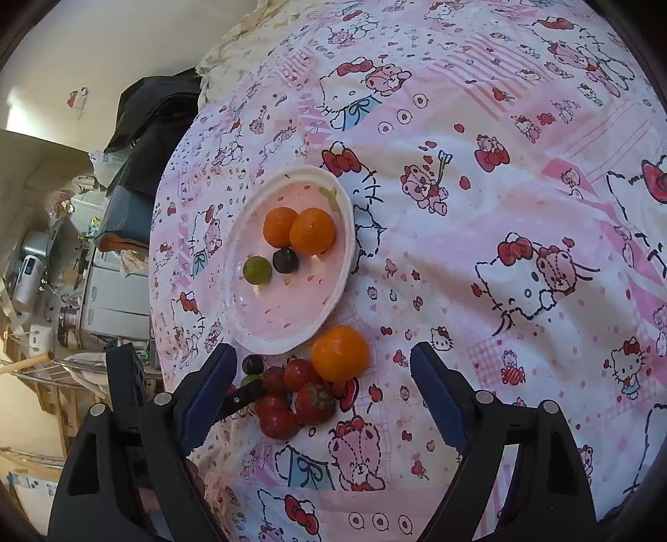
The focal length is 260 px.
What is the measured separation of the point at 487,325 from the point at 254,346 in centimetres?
20.5

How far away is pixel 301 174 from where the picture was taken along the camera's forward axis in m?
0.258

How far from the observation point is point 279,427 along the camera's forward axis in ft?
0.636

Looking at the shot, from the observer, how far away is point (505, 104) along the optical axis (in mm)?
123

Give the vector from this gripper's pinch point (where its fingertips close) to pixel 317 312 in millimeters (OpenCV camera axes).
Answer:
(-7, -6, 97)

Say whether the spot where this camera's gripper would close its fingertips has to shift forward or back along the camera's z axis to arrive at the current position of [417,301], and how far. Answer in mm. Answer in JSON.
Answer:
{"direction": "forward", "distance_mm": 38}

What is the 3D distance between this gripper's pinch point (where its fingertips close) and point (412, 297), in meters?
0.077

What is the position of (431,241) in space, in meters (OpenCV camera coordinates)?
(0.073, -0.024, 0.162)

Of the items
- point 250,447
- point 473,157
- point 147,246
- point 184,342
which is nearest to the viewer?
point 473,157

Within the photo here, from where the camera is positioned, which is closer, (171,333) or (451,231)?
(451,231)

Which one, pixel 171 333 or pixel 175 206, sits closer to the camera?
pixel 171 333

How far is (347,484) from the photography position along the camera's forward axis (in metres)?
0.149

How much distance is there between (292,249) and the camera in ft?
0.864

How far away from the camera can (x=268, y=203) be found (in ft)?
0.987

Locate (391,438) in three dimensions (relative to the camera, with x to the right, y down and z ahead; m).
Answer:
(0.047, 0.111, 0.147)

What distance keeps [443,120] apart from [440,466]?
25.1 cm

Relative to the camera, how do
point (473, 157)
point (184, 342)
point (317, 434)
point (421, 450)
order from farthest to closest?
point (184, 342) → point (317, 434) → point (473, 157) → point (421, 450)

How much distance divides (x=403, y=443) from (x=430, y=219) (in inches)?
6.28

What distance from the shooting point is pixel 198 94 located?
2.746ft

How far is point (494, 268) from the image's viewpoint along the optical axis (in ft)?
0.409

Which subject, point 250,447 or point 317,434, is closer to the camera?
point 317,434

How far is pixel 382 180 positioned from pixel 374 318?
0.378 ft

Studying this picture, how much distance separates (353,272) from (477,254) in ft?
0.330

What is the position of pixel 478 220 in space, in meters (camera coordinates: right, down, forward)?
(0.104, -0.038, 0.147)

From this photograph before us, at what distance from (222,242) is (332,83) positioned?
26.7 cm

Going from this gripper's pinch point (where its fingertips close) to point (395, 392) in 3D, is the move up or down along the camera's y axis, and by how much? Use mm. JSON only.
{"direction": "down", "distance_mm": 43}

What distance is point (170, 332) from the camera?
40.3 cm
